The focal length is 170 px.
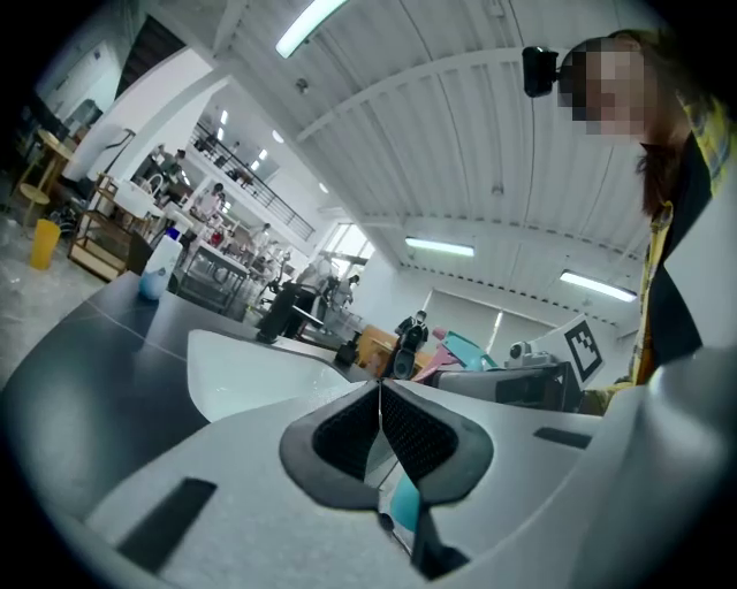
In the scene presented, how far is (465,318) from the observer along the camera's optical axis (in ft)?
12.49

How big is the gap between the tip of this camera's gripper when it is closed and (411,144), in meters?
2.42

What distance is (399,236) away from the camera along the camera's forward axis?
373.7 cm

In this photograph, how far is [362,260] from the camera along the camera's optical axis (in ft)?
19.02

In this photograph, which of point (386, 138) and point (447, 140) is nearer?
point (447, 140)

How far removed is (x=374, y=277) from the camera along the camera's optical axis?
5.36m

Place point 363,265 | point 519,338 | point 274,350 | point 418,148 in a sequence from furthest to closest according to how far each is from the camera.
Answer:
point 363,265
point 519,338
point 418,148
point 274,350

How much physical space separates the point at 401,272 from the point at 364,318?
1709 mm

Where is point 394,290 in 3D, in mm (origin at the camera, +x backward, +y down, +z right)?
(-4886, -113, 606)

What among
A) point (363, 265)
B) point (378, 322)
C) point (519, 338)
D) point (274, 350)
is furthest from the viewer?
point (363, 265)

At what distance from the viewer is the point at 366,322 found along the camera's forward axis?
4.89 meters

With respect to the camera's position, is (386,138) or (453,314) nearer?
(386,138)

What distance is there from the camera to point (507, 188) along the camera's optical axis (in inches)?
58.92

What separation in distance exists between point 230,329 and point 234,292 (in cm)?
216.3

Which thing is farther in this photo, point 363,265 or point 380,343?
point 363,265

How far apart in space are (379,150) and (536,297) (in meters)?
4.08

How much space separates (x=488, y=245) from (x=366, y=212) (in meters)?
2.42

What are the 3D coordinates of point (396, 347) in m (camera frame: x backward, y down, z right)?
(-2.865, 0.910, 0.402)

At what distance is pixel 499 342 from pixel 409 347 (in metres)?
2.21

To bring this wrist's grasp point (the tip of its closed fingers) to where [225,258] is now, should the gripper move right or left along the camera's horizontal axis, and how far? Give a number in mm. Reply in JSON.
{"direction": "left", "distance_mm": 1984}

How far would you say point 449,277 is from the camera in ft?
13.81

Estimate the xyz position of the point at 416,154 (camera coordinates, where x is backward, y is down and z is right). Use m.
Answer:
(-1.751, -1.702, 0.525)

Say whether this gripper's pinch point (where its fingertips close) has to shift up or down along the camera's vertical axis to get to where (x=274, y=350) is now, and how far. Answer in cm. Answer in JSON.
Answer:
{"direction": "down", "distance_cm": 11.1}

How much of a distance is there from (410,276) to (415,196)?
261.0cm

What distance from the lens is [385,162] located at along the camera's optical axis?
6.809 ft

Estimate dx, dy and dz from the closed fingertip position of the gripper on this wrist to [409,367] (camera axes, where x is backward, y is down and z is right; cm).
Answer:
(-255.9, 113.4, 58.1)

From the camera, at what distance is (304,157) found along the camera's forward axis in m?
2.22
